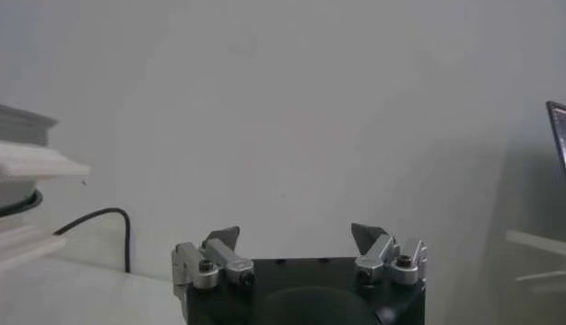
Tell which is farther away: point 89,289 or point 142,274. Farther: point 142,274
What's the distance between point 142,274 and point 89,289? approx 8.3 cm
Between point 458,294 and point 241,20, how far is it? Approximately 63.1 cm.
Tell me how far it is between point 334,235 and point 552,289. My estimate is 32.4 cm.
